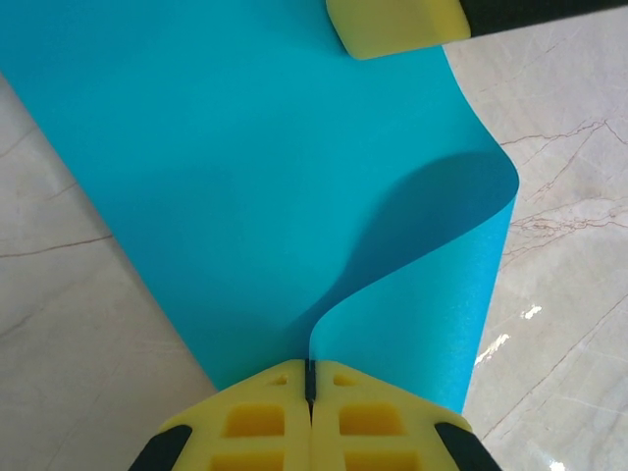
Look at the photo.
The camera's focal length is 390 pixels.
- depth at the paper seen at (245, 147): 0.083 metres
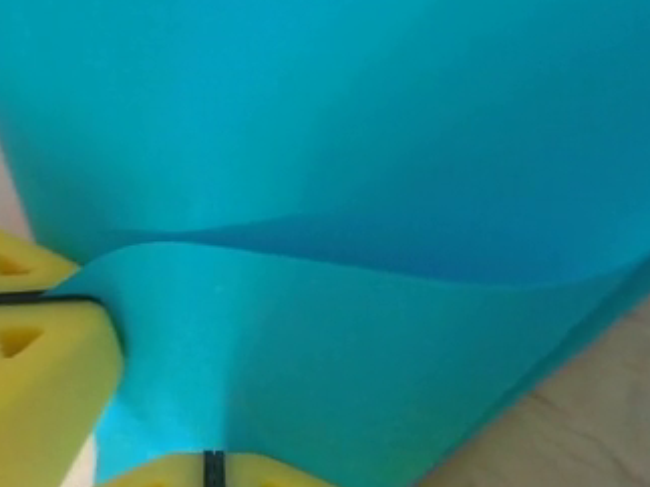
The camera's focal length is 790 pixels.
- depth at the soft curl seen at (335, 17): 0.069 metres
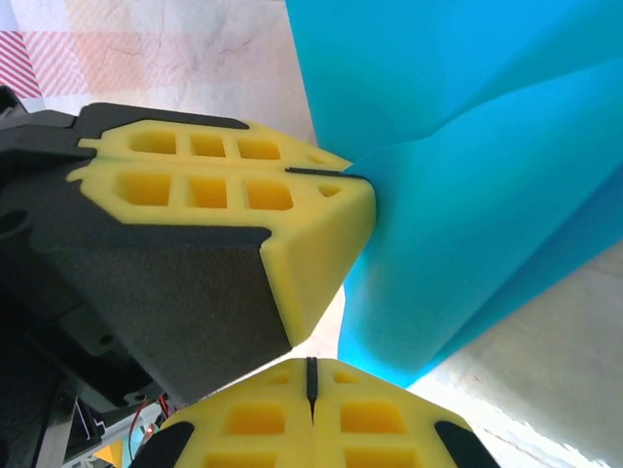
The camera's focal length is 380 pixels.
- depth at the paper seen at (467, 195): 0.075 metres
